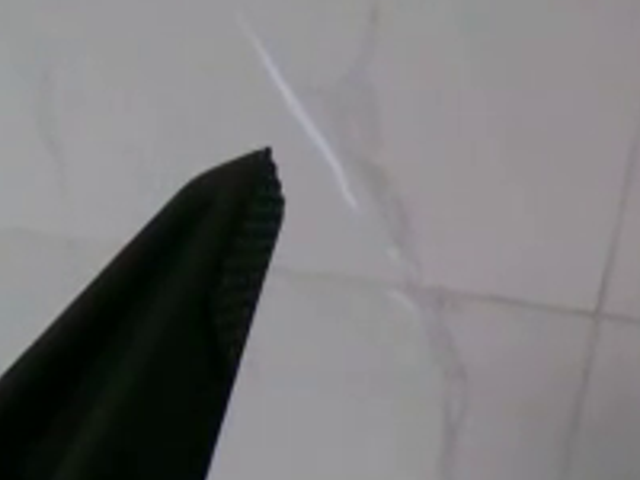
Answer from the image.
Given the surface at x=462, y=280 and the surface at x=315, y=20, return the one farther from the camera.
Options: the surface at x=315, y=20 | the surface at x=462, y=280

the surface at x=315, y=20

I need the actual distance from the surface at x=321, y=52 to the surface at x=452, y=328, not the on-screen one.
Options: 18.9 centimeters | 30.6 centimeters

30.6 centimeters

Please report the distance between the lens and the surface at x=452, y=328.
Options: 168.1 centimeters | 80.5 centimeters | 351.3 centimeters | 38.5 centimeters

80.5 centimeters

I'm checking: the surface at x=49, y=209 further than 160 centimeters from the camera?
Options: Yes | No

No

